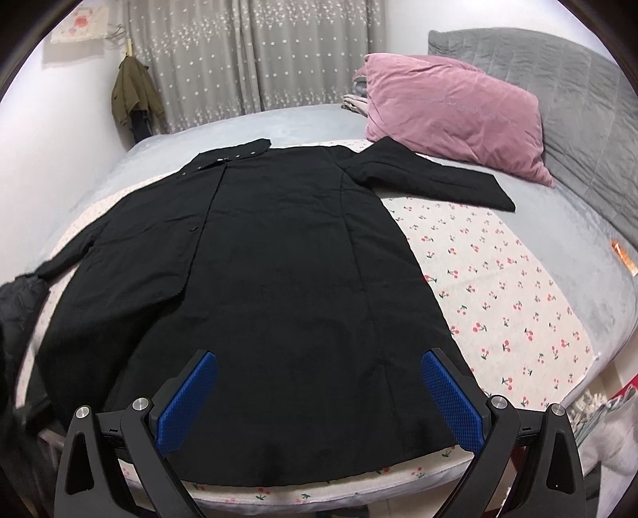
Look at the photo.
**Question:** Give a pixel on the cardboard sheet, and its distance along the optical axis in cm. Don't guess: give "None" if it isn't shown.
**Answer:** None

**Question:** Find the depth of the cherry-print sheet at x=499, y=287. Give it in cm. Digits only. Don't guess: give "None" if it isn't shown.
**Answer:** 26.1

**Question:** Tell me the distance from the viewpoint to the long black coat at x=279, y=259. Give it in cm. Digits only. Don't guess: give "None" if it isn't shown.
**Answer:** 31.1

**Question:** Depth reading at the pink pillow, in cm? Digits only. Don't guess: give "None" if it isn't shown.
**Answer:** 56.6

